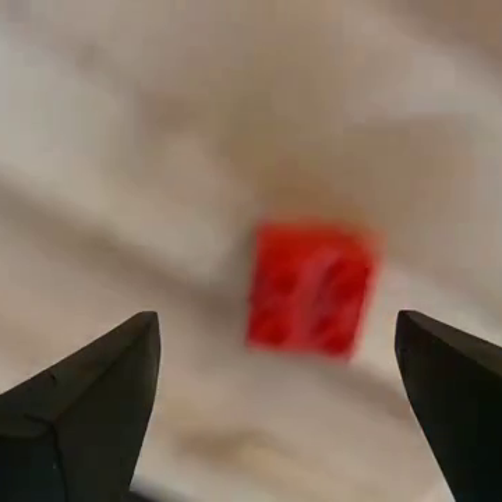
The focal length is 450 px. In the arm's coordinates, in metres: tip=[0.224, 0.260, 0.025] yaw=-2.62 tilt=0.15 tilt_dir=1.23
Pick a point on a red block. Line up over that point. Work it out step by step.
Red block: at (317, 260)
Spot straight below the gripper: (285, 293)
Gap right in the picture ≈ 0.007 m
Gap up in the picture ≈ 0.011 m
Picture right, in the arm's axes = (cos(yaw), sin(yaw)) = (cos(-2.62), sin(-2.62)) = (-0.867, -0.498)
Picture up, in the arm's axes = (-sin(yaw), cos(yaw)) = (0.498, -0.867)
Move = gap right * picture right + gap up * picture up = 0.007 * (-0.867, -0.498) + 0.011 * (0.498, -0.867) = (-0.001, -0.013) m
Goal = tip + move = (0.224, 0.260) + (-0.001, -0.013) = (0.223, 0.247) m
Distance to move = sqrt((-0.001)^2 + (-0.013)^2) = 0.013 m
Lined up to begin with (within 0.02 m)? 0.013 < 0.02, so yes
